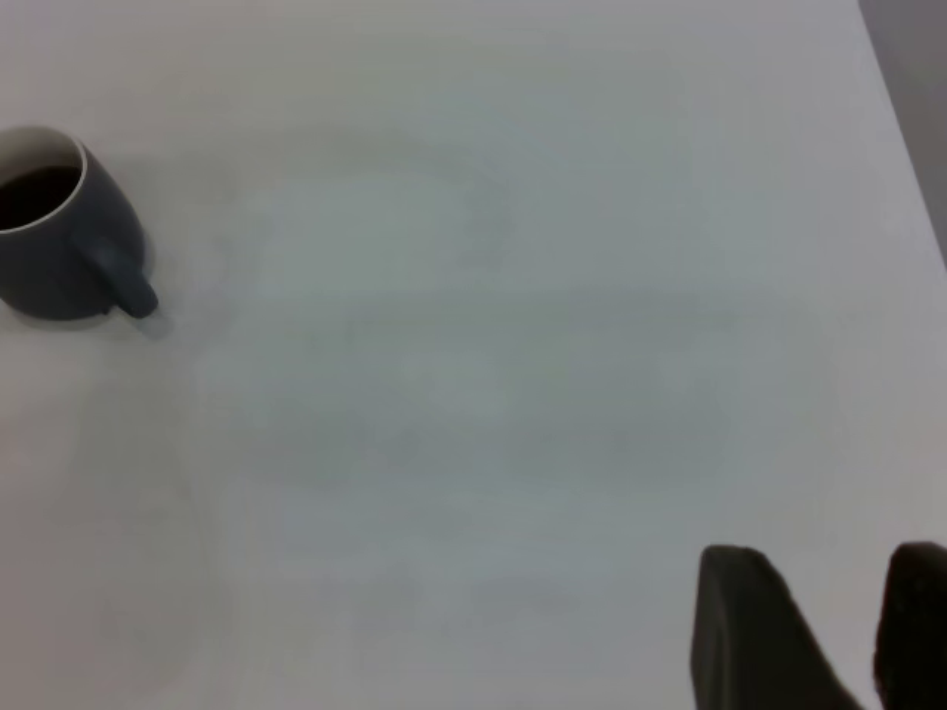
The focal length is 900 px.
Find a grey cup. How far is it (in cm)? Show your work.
Pixel: (67, 230)
Opposite edges: (79, 142), (79, 318)
Span in the image = 318 - 142 = 176 px
Real span ≈ 10.5 cm
Distance from the camera = focal length * real span / span in the image = 900 * 10.5 / 176 = 53.7 cm
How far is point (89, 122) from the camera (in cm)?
63.6
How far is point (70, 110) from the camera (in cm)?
64.1
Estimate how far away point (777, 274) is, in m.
0.58
